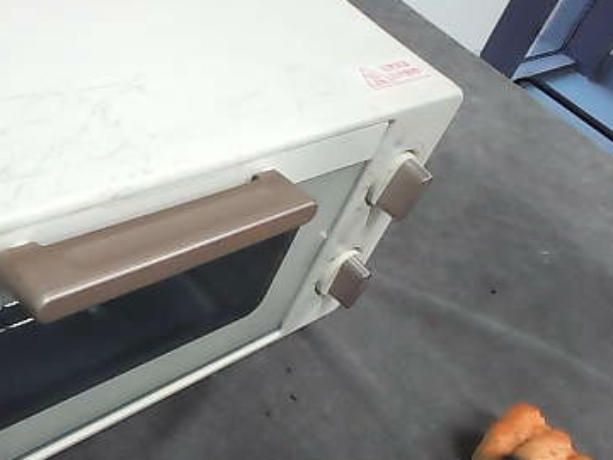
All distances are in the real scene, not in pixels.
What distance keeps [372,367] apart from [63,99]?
32.8 cm

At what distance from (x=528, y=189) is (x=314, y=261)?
1.482 ft

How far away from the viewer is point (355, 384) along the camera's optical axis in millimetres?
532

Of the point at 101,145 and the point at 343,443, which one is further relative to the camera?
the point at 343,443

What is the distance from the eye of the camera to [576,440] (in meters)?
0.57

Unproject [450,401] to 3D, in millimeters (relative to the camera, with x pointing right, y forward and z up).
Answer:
(102, 554, -122)

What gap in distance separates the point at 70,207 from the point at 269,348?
0.958ft

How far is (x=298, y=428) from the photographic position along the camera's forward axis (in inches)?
19.00

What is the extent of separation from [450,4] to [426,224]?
3.148 feet

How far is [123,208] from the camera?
27.3 centimetres

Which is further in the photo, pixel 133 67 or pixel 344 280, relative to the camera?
pixel 344 280

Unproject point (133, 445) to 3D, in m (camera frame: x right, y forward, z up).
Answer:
(-0.099, 0.429, -0.124)

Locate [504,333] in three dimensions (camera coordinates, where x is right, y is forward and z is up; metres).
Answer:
(0.160, 0.639, -0.084)

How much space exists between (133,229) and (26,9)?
126 mm

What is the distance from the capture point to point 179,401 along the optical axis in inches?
18.29

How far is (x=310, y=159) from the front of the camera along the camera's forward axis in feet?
1.16

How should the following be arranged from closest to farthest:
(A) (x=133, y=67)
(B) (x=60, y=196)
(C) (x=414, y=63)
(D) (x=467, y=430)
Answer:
(B) (x=60, y=196), (A) (x=133, y=67), (C) (x=414, y=63), (D) (x=467, y=430)

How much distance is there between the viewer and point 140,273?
0.26 meters

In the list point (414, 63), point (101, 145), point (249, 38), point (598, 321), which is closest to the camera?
point (101, 145)

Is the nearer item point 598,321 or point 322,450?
point 322,450

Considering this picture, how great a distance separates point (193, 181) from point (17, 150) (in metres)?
0.07

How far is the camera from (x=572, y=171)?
2.986 feet

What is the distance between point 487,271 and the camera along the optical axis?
0.70 m
